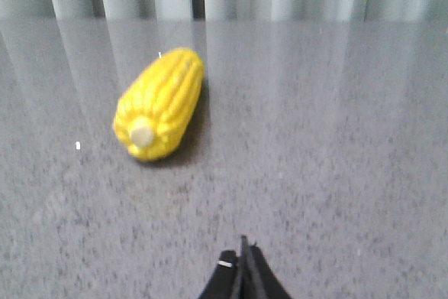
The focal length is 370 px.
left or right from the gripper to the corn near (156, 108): left
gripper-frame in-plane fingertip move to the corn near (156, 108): 2.2 inches to the left / 1.0 inches up
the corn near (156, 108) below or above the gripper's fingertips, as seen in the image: above
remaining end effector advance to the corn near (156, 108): 5.6 inches
